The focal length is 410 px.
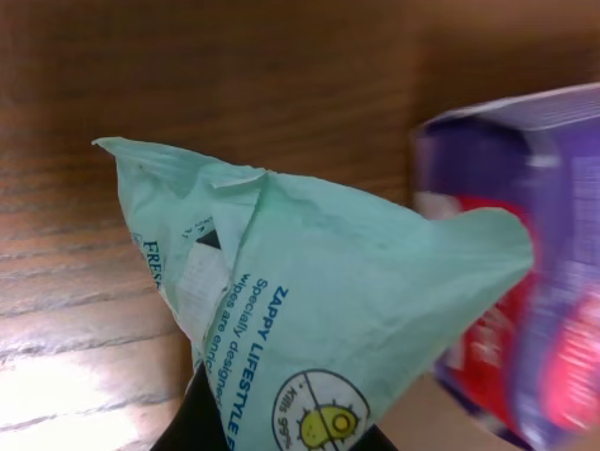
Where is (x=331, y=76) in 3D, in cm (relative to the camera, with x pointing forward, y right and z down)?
(15.7, 1.2, -5.6)

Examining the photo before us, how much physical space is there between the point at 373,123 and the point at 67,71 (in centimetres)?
11.2

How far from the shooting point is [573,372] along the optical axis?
15.8 centimetres

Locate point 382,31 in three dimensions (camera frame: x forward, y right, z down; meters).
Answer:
(0.164, 0.032, -0.076)

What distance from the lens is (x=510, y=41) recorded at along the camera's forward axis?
195mm

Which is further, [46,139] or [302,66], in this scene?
[302,66]

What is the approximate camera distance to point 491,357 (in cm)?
16.3

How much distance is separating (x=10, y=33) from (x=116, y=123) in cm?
3.7

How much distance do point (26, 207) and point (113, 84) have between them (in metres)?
0.046

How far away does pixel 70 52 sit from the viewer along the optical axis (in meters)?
0.115

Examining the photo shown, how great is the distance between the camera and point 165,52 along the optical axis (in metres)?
0.128

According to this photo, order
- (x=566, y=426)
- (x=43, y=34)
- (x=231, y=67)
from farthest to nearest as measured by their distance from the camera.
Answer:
(x=566, y=426) → (x=231, y=67) → (x=43, y=34)

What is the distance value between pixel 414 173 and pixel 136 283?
12.2cm

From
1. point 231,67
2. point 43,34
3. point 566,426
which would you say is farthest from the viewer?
point 566,426

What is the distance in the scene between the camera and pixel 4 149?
0.112 m

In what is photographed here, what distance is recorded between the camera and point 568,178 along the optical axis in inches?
5.47

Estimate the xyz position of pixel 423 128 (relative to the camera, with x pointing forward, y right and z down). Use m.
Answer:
(0.176, 0.051, -0.040)

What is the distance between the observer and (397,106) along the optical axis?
6.81 inches

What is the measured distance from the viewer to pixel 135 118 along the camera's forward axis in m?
0.127

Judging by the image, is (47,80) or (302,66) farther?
(302,66)

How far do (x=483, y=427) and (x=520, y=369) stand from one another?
0.045 m

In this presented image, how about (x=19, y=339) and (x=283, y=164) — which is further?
(x=283, y=164)

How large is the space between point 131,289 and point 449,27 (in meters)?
0.165
